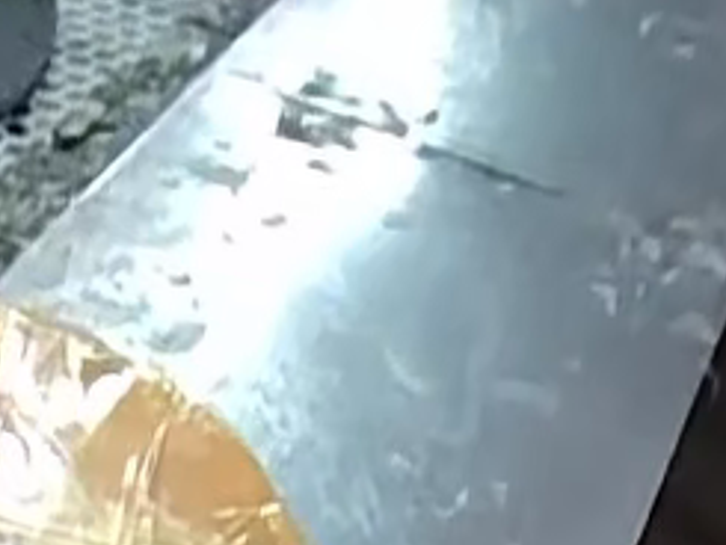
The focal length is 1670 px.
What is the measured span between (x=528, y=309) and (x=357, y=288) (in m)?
0.063

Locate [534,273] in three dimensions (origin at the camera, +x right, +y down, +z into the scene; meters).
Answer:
(0.064, 0.001, 0.639)

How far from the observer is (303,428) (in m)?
0.544

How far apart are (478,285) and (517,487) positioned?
0.332 feet

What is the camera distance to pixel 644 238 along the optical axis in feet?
2.224

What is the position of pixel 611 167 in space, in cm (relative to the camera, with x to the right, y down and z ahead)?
(10.2, -4.3, 70.9)

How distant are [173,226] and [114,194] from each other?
3.5 cm

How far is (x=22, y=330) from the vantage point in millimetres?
455

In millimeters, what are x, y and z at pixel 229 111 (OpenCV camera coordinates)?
(-54, -65, 681)

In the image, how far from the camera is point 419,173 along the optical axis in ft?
2.249

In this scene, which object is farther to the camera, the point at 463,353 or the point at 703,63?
the point at 703,63

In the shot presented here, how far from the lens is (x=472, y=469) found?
54.7 cm

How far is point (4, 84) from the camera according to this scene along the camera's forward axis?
0.693 meters

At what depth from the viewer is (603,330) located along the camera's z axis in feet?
2.085

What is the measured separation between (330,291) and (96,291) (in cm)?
8.7

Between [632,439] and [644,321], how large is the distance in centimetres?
6.1

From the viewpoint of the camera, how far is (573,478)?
0.575 metres

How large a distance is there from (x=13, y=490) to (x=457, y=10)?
43.5cm

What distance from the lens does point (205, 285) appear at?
595 mm
